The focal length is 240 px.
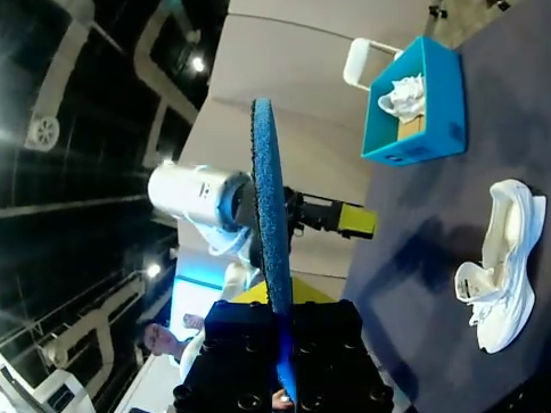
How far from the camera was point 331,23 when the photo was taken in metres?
1.574

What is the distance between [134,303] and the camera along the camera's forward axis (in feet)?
18.325

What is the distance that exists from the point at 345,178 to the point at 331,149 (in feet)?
0.879

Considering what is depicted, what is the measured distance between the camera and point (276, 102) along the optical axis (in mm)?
1936

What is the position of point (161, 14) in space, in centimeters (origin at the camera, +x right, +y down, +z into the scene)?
(-235.2, -375.4, 320.5)

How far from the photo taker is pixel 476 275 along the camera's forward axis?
25.6cm

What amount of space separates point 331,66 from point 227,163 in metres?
1.224

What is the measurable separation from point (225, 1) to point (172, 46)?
5.082ft

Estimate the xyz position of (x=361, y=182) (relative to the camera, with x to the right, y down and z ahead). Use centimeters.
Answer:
(70.3, -19.0, 186.9)

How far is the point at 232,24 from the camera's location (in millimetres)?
1627

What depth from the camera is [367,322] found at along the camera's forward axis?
0.756 meters

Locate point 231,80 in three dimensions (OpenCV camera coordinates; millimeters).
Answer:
(-391, -1089, 1854)

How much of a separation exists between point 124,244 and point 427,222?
20.274ft

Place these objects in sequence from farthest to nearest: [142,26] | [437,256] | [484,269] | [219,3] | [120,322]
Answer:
[120,322] > [219,3] > [142,26] > [437,256] > [484,269]

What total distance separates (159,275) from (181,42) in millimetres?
6129

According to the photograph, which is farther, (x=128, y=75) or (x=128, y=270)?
(x=128, y=270)

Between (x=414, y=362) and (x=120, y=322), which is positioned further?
(x=120, y=322)

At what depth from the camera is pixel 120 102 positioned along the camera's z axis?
11.923 feet

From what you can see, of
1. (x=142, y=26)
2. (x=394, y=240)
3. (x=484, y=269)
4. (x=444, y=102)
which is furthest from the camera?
(x=142, y=26)

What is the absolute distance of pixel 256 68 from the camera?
1.808 meters

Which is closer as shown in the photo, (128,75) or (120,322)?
(128,75)

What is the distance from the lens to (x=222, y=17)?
396.7 cm

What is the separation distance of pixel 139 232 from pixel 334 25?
6.022 m
